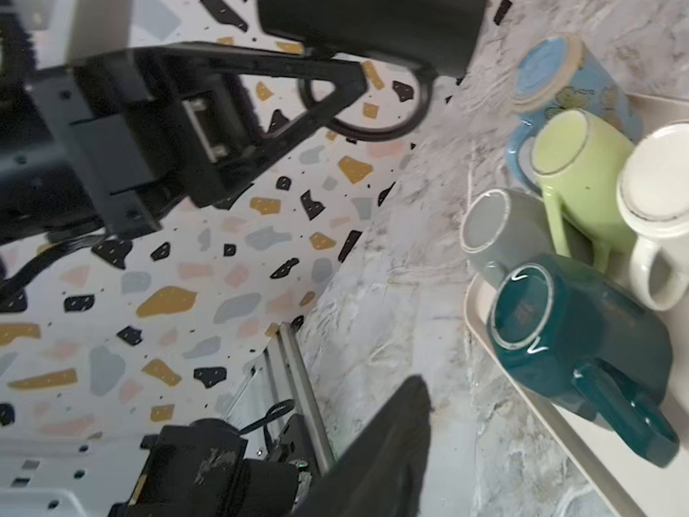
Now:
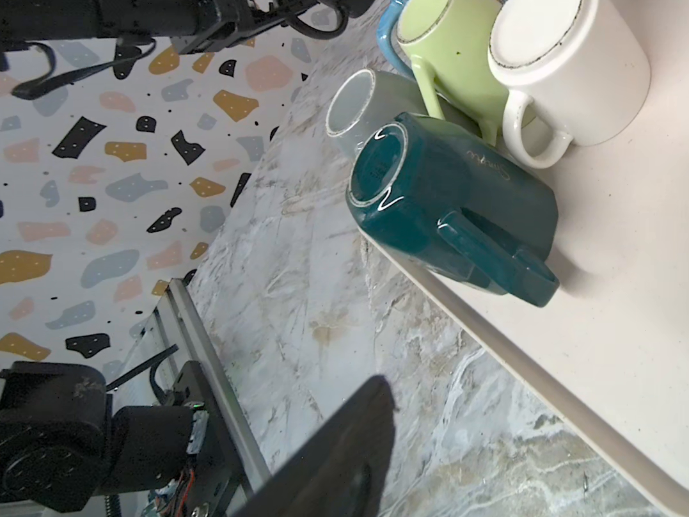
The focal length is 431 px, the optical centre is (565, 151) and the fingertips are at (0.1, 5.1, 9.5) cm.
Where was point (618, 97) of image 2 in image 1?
out of view
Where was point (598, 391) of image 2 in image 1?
out of view
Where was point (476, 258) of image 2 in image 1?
[604, 411]
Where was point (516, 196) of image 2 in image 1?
[639, 341]
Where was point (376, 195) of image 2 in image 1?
[523, 340]
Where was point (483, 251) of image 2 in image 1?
[612, 404]
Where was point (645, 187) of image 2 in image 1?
out of view
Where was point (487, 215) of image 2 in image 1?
[614, 363]
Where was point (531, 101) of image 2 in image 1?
[660, 250]
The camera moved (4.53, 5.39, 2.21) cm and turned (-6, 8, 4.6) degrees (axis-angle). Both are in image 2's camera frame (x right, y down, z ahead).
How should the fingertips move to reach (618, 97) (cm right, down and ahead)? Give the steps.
Same point in image 1: out of view, so can't triangulate
Depth by eye ~ 27.2 cm
Right of the camera ~ 3.3 cm
Down from the camera ~ -3.2 cm
From the fingertips = (right, down, depth) - fingertips = (3.3, -3.2, 27.2) - (0.1, 5.1, 9.5) = (3.2, -8.3, 17.7) cm
If I closed now, would that point be between the fingertips? no
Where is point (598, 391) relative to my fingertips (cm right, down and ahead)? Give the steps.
Same point in image 1: out of view, so can't triangulate
Depth by eye ~ 23.0 cm
Right of the camera ~ 1.7 cm
Down from the camera ~ 12.0 cm
From the fingertips = (right, down, depth) - fingertips = (1.7, 12.0, 23.0) - (0.1, 5.1, 9.5) = (1.6, 6.9, 13.5) cm
If I closed now, would that point be between the fingertips? no
